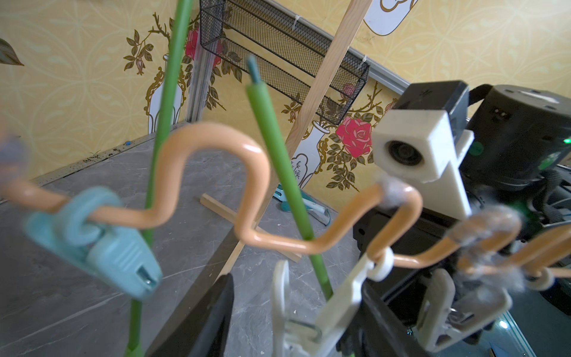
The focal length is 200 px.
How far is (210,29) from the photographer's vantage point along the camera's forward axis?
574mm

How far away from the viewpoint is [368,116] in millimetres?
610

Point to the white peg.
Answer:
(339, 297)

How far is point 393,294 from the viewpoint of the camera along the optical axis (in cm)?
11.7

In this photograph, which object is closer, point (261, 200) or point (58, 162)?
point (261, 200)

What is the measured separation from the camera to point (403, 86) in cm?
52.3

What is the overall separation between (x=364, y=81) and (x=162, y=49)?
0.523m

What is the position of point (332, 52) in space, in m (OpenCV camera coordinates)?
(0.062, -0.152, 0.269)

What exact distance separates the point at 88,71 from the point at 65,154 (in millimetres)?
168

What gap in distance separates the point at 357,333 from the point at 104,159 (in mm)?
602

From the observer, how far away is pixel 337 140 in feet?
2.176

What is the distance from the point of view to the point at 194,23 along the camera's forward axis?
0.560m

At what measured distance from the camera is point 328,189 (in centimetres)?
74.7

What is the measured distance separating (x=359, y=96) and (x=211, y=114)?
51.5 cm

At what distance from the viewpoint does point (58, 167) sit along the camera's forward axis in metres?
0.409

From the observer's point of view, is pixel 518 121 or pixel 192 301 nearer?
pixel 518 121

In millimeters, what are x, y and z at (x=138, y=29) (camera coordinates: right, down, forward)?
(-321, -289, 429)

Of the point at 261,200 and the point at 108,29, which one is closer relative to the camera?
the point at 261,200
